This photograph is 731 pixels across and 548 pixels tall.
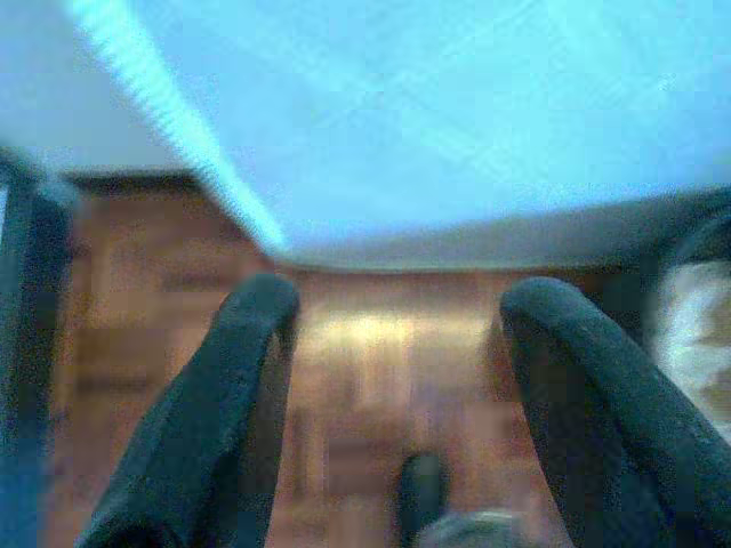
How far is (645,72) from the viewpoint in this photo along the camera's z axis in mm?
276

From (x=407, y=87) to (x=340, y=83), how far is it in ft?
0.140

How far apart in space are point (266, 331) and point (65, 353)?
0.707m

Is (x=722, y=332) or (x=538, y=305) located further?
(x=722, y=332)

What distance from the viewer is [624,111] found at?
0.315m

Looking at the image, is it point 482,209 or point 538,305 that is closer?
point 538,305

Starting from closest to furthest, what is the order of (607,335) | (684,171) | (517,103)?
1. (607,335)
2. (517,103)
3. (684,171)

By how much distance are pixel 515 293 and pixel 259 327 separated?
5.7 cm

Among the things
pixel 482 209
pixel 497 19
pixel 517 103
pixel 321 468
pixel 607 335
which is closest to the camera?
pixel 607 335

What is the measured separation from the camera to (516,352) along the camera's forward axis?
0.099m

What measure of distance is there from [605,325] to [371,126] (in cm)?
29.2

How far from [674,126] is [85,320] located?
0.733 meters

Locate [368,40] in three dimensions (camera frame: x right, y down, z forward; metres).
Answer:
(0.003, -0.133, 0.256)

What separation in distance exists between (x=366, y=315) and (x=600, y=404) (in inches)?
23.98

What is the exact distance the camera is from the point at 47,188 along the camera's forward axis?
67.2cm

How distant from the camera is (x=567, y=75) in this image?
0.281 m

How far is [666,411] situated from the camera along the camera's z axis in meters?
0.061

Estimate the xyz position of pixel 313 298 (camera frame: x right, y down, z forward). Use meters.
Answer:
(-0.072, 0.031, 0.673)

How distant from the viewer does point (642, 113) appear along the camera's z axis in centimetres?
31.6

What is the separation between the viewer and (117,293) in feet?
2.232

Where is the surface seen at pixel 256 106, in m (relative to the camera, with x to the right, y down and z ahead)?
(-0.073, -0.117, 0.315)

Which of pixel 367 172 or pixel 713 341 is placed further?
pixel 713 341

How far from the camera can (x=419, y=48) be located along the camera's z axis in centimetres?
26.2
